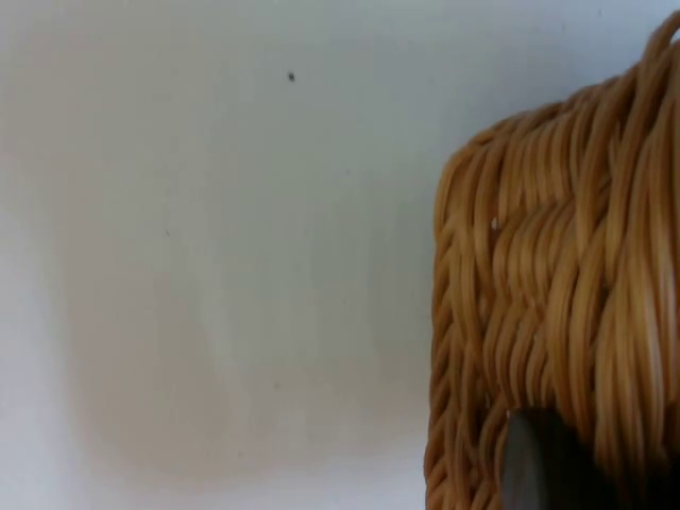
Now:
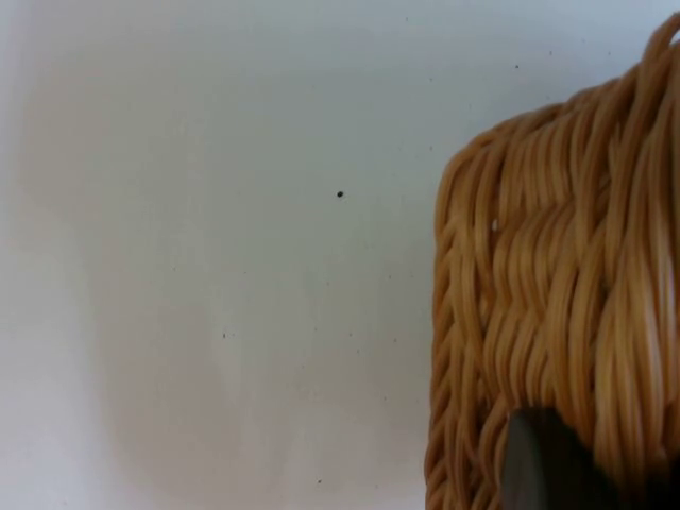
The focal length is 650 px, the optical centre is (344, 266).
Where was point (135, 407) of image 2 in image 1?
[73, 311]
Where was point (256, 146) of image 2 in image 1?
[195, 24]
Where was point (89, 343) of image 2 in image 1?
[17, 243]
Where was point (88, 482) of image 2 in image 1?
[26, 389]
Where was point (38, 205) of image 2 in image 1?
out of view
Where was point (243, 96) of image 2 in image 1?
out of view
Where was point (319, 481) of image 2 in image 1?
[276, 385]
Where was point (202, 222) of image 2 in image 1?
[137, 110]
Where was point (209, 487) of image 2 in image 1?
[160, 392]
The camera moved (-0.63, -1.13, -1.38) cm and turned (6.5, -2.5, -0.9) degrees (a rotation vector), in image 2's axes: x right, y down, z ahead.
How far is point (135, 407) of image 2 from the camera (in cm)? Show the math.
Same point in image 1: (73, 311)
Lens distortion: small
Without the rotation = (73, 311) rotated by (-6.5, 2.5, 0.9) degrees = (101, 381)
Disparity in x = 101 − 135 = -34 px
Pixels from centre = 101 − 344 = -243 px
Depth = (focal length × move right − pixels from centre × move ahead) / disparity = (650 × (-0.63) − (-243) × (-1.38)) / (-34) = (-409.5 − 335.34) / (-34) = -744.84 / (-34) = 21.9 cm
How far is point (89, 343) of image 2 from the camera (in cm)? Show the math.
Same point in image 1: (17, 243)
Lens distortion: small
Without the rotation = (17, 243) rotated by (-6.5, 2.5, 0.9) degrees = (51, 312)
Disparity in x = 51 − 89 = -38 px
Pixels from centre = 51 − 344 = -293 px
Depth = (focal length × move right − pixels from centre × move ahead) / disparity = (650 × (-0.63) − (-293) × (-1.38)) / (-38) = (-409.5 − 404.34) / (-38) = -813.84 / (-38) = 21.4 cm
